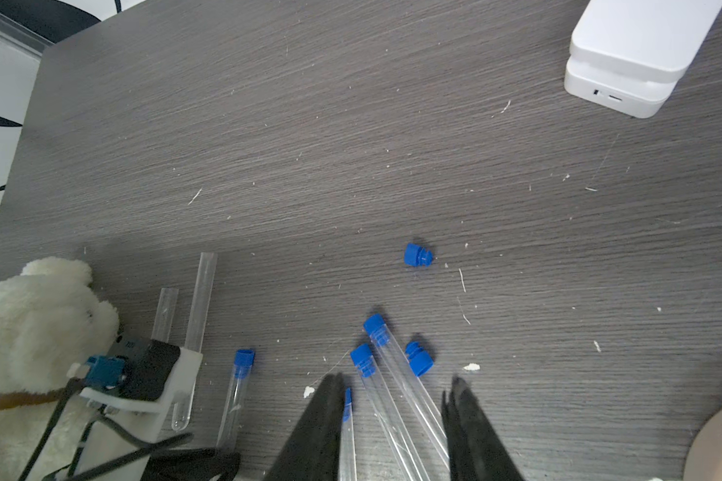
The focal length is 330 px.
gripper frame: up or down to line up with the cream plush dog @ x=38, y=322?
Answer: down
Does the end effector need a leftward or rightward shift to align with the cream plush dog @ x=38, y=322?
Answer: left
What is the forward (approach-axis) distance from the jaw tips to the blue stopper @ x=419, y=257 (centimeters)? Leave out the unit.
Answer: 14.7
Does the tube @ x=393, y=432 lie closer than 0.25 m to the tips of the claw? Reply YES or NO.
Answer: YES
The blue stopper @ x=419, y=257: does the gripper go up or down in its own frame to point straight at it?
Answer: down
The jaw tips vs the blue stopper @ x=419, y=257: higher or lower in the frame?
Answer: lower
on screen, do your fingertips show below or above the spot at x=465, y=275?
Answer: below
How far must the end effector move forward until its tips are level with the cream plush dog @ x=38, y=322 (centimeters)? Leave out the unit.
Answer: 14.4
